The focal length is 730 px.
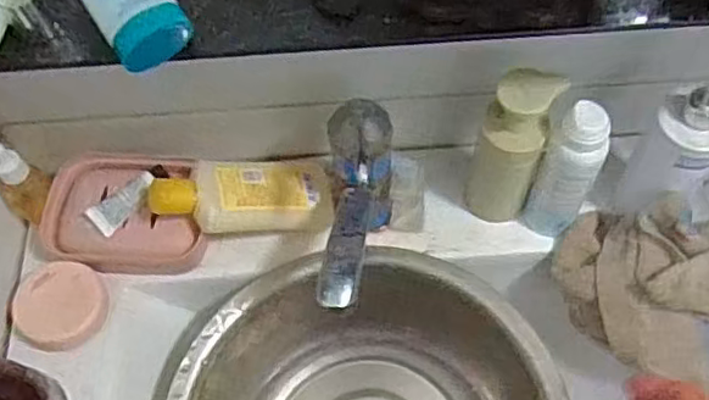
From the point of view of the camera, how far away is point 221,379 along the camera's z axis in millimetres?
605

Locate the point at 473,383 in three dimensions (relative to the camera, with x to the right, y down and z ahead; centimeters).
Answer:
(10.6, 16.3, 65.0)

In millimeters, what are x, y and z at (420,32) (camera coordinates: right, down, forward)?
(38, -97, 421)

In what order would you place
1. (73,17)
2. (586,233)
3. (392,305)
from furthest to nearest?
1. (392,305)
2. (586,233)
3. (73,17)

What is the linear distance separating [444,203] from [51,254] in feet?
1.113

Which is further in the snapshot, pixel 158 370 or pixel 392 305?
pixel 392 305

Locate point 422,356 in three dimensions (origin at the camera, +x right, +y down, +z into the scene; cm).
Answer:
(6.2, 14.3, 66.8)

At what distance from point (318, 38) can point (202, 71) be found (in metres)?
0.309

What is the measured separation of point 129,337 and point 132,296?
35 millimetres

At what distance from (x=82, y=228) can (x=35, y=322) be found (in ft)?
0.266

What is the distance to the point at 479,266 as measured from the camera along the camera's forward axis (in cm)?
62.3

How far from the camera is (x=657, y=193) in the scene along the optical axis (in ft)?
1.873

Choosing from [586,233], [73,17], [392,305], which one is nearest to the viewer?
[73,17]

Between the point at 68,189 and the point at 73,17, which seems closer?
the point at 73,17

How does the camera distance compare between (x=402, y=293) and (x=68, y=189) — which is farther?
(x=402, y=293)

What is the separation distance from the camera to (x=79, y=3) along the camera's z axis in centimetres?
43.3

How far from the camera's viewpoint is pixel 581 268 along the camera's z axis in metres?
0.596

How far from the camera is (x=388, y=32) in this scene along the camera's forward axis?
1.395 feet

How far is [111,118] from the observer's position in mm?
679

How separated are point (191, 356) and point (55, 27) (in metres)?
0.278

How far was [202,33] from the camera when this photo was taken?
0.430m

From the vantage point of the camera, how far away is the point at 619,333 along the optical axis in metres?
0.566

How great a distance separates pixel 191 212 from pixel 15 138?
0.181 metres
